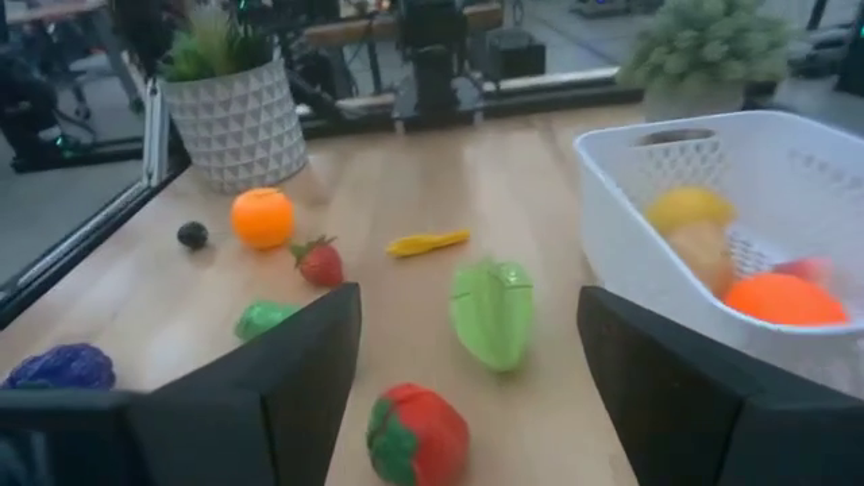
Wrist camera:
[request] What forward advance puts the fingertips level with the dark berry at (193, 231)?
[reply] About 28.3 centimetres, forward only.
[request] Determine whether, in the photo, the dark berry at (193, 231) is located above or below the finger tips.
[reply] The dark berry at (193, 231) appears above the finger tips in the photo.
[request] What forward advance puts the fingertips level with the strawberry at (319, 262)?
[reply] About 20.3 centimetres, forward only.
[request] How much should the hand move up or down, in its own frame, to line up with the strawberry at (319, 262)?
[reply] It's 7.3 centimetres down.
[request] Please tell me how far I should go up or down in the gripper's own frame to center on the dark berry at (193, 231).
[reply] The gripper should go 7.7 centimetres down.
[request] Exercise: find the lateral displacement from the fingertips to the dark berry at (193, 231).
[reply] I'd say 22.8 centimetres to the left.
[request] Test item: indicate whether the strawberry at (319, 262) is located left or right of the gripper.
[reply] Left for the strawberry at (319, 262).
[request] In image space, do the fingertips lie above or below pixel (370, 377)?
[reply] In the photo, the fingertips are above pixel (370, 377).
